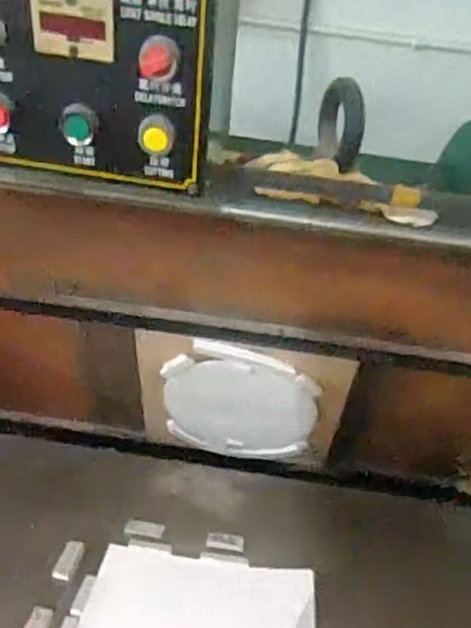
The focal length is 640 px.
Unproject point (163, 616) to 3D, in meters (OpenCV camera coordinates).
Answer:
(-0.080, 0.335, 0.687)

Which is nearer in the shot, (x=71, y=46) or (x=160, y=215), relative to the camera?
(x=71, y=46)

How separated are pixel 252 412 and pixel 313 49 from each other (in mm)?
1310

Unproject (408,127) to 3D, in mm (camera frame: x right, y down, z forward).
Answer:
(527, -567, 1974)

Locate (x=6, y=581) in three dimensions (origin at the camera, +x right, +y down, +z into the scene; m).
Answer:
(-0.264, 0.309, 0.719)

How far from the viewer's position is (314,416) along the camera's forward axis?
3.326ft

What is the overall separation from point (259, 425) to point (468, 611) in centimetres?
42.1

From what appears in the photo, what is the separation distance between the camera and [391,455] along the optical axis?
1.072 meters

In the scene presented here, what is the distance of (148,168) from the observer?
50.3 centimetres

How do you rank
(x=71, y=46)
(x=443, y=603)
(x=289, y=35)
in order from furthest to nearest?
1. (x=289, y=35)
2. (x=443, y=603)
3. (x=71, y=46)

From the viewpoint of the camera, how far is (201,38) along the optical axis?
44.0cm

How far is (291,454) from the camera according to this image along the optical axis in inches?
42.26

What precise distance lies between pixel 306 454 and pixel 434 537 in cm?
30.8

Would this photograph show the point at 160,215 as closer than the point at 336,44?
Yes

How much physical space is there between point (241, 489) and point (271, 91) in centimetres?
140.8

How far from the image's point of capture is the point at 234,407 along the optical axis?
3.383 feet

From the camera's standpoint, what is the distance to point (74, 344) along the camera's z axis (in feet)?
3.518

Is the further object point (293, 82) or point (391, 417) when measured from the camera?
point (293, 82)

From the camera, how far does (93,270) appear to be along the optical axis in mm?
865

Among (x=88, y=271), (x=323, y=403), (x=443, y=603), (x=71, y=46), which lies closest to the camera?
(x=71, y=46)

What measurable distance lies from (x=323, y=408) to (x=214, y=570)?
316 mm

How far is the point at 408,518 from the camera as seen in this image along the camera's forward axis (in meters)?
0.829

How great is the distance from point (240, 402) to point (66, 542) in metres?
0.352
